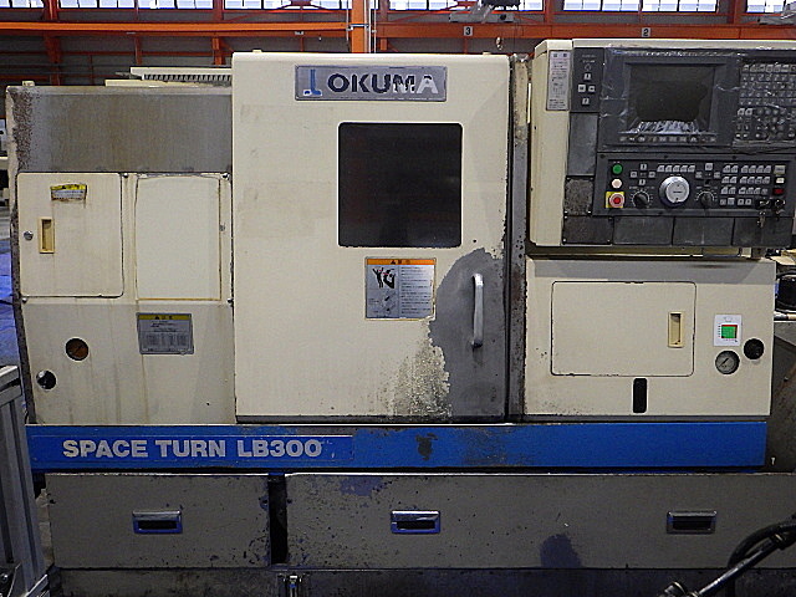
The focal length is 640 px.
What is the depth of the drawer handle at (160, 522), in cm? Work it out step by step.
Opposite edges: (132, 524), (182, 521)
Actual span ≈ 15.1 cm
Apparent span = √((182 - 132)² + (524 - 521)²) = 50 px
Depth = focal length · actual span / apparent span = 640 · 15.1 / 50 = 193.3 cm
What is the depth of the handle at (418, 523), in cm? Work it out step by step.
Opposite edges: (390, 522), (440, 522)
Actual span ≈ 15.4 cm
Apparent span = 440 - 390 = 50 px
Depth = focal length · actual span / apparent span = 640 · 15.4 / 50 = 197.1 cm
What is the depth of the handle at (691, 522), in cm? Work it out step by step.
Opposite edges: (666, 523), (716, 522)
Actual span ≈ 15.3 cm
Apparent span = √((716 - 666)² + (523 - 522)²) = 50 px
Depth = focal length · actual span / apparent span = 640 · 15.3 / 50 = 195.8 cm
